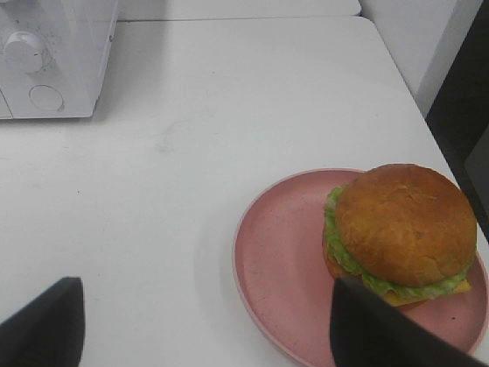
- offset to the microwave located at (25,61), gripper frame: left: 17.4 cm, up: 3.8 cm, forward: 35.5 cm
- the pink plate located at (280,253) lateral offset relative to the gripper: right: 7.1 cm
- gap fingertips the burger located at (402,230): 23.7 cm
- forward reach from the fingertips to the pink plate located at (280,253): 25.1 cm
